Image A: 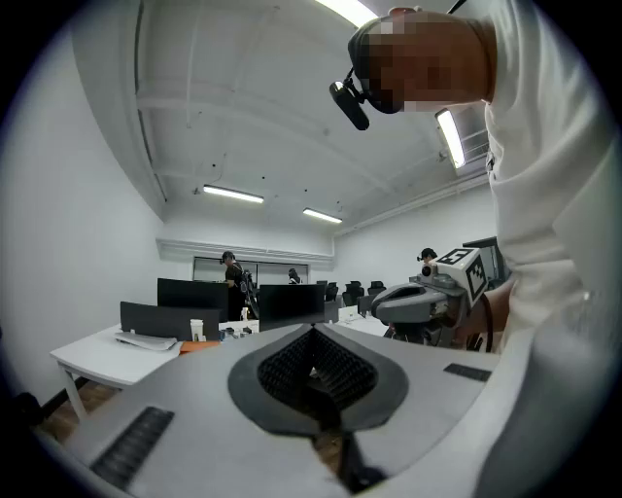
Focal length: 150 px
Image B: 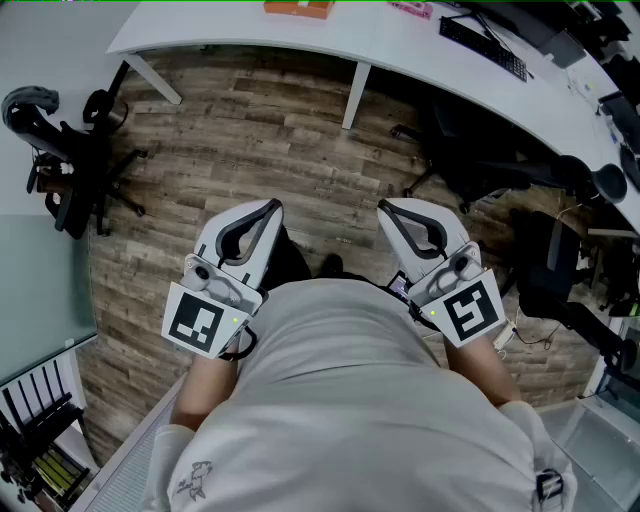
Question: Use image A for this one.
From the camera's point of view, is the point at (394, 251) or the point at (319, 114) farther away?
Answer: the point at (394, 251)

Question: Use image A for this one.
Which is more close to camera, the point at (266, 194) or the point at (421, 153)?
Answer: the point at (421, 153)

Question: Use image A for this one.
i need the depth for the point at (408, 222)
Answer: about 3.28 m

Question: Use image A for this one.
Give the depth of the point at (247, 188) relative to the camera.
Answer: about 3.40 m

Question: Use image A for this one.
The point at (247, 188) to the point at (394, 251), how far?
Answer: about 4.10 m

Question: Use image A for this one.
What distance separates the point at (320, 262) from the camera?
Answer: about 5.21 m

